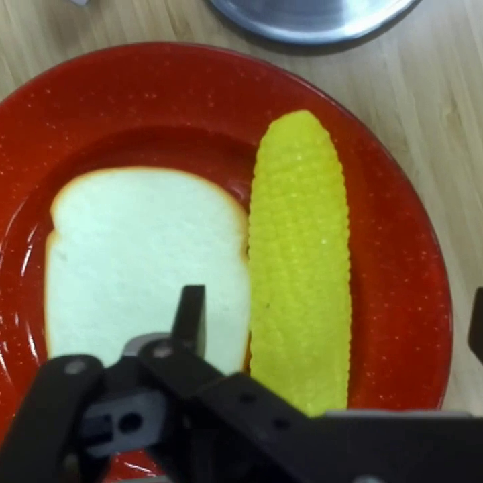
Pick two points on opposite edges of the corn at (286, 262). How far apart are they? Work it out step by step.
True span ≈ 3.8 cm
Edges: (249, 263), (349, 262)
Span in pixels = √((349 - 249)² + (263 - 262)²) = 100 px
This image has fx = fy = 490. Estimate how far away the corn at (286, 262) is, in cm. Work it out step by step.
Depth = focal length · true span / span in pixels = 490 · 3.8 / 100 = 18.6 cm
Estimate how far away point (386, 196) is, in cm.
20.1
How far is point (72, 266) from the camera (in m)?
0.236
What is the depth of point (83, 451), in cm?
9.6
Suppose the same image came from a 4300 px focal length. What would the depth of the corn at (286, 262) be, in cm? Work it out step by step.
Depth = focal length · true span / span in pixels = 4300 · 3.8 / 100 = 163.4 cm
